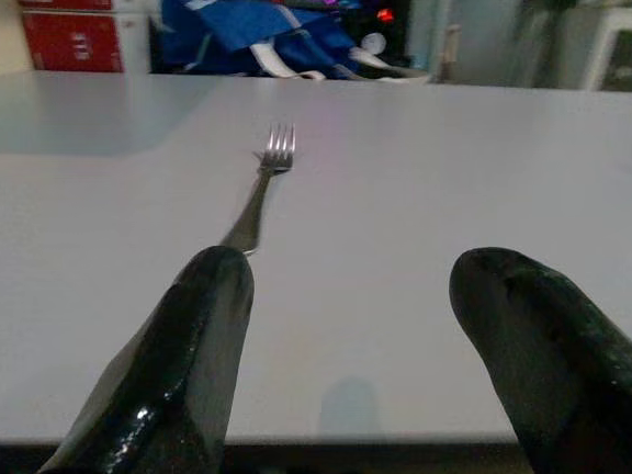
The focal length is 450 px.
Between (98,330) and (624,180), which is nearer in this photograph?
(98,330)

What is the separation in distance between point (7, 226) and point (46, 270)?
0.200 ft

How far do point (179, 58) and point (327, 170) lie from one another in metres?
0.65

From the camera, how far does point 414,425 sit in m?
0.15

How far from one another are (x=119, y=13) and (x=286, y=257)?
71.5cm

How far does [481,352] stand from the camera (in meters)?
0.10

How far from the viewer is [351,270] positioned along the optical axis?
0.758 feet

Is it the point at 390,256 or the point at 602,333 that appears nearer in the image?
the point at 602,333

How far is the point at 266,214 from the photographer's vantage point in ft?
0.93

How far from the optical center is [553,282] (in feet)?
0.25

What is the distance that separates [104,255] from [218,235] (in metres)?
0.06

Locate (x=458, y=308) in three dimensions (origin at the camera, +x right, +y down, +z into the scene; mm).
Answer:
(33, 17, 105)

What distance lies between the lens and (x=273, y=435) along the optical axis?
0.487 feet

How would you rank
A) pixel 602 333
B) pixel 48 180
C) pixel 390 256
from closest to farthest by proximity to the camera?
pixel 602 333
pixel 390 256
pixel 48 180

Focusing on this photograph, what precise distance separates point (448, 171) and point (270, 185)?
5.97 inches

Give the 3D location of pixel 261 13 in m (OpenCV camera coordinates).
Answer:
(-0.103, -0.425, 0.848)

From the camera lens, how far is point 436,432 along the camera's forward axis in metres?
0.15

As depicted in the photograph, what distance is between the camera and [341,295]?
8.36 inches

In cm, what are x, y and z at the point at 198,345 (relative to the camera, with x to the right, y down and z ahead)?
(-1.7, 1.6, 6.6)

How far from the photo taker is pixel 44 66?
0.77 metres

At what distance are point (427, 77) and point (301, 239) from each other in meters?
0.73

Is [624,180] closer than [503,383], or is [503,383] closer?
[503,383]

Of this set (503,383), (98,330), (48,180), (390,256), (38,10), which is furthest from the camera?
(38,10)
